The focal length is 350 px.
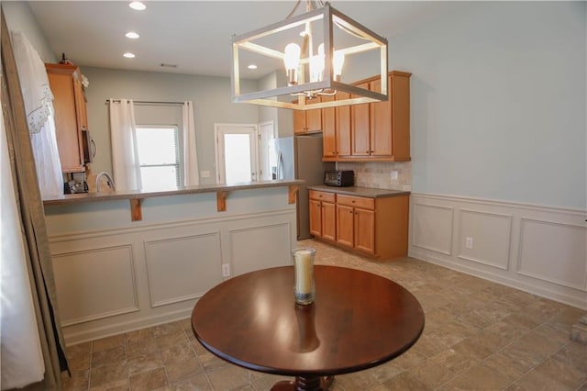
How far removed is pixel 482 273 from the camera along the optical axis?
11.9 feet

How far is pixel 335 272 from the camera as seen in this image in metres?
2.01

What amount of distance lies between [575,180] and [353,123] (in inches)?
99.3

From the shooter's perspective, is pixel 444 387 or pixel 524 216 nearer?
pixel 444 387

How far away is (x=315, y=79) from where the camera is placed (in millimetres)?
1945

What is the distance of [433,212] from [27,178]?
12.6ft

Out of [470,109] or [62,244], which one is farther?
[470,109]

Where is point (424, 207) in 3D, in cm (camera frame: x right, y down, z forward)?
(159, 15, 423)

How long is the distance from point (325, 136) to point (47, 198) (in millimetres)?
3748

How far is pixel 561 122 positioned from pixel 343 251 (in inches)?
110

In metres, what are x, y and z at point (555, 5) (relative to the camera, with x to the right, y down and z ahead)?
(2.20, -1.60, 2.92)

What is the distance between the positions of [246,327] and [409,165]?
11.6 feet

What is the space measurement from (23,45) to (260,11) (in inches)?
83.1

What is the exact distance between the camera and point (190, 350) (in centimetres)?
242

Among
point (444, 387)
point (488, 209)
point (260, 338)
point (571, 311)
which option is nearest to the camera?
point (260, 338)

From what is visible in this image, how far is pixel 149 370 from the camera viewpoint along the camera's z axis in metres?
2.20

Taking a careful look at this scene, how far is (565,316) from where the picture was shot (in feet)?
9.14

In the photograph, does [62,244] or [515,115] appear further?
[515,115]

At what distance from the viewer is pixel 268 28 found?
1.65 m

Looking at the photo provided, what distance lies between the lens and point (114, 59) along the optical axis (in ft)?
16.7

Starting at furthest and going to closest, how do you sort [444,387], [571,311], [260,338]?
1. [571,311]
2. [444,387]
3. [260,338]

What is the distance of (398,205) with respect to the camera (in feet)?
14.1

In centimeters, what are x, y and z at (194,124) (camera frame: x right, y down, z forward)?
(-177, -127, 621)
